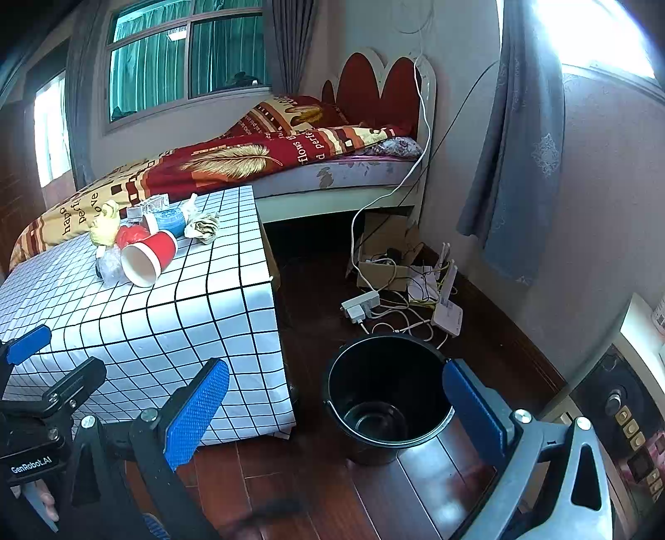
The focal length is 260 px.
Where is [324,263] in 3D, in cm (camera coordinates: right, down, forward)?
(-5.1, -10.7, 116.8)

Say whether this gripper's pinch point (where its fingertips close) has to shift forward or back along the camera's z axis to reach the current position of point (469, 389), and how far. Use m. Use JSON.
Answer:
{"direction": "back", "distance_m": 0.047}

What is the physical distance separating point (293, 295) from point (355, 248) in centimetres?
35.3

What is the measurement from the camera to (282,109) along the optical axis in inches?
53.22

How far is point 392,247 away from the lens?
3.792ft

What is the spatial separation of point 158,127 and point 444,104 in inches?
85.12

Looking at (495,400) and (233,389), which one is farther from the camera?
(233,389)

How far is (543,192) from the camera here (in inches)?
16.37

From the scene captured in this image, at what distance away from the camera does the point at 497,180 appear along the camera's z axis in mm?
546

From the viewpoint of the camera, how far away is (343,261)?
1183 millimetres

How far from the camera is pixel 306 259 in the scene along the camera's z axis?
1.20 meters

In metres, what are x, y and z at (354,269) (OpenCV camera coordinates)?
(0.075, -0.068, 1.011)

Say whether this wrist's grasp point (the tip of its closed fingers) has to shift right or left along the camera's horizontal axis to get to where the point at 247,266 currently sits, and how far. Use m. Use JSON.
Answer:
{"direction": "left", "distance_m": 0.120}

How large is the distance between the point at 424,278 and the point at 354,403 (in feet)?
2.01

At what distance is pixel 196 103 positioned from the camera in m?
1.50

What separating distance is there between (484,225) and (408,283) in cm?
41.1

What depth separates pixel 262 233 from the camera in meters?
0.44

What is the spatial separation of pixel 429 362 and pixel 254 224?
43.5 cm

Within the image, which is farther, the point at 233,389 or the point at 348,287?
the point at 348,287

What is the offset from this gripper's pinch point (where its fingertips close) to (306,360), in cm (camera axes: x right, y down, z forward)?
(-8.9, 18.7, 61.4)

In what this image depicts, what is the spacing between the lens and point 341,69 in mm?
1367

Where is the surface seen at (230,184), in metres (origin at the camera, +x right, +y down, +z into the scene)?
(-0.333, -0.325, 0.716)

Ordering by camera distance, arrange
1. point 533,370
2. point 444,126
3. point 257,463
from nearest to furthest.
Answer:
point 257,463
point 533,370
point 444,126

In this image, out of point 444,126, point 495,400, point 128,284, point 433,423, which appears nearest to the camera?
point 495,400

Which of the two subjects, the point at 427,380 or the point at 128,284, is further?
the point at 427,380

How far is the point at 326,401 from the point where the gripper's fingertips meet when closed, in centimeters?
29.3

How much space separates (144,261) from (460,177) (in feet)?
3.33
